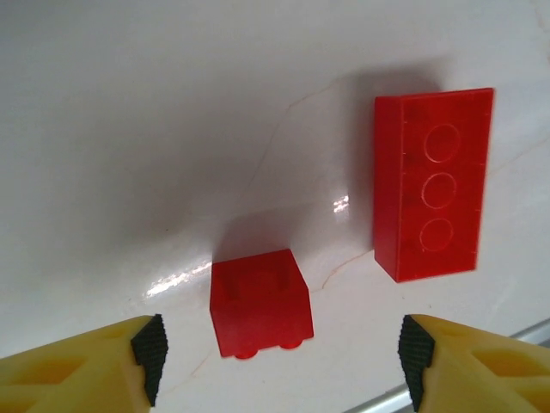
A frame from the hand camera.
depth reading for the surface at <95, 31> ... 104 mm
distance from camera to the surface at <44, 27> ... 101 mm
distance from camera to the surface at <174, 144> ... 117 mm
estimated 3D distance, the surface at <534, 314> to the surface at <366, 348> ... 88 mm
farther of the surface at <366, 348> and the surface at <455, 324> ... The surface at <366, 348>
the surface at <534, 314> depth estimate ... 167 mm
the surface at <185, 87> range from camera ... 112 mm
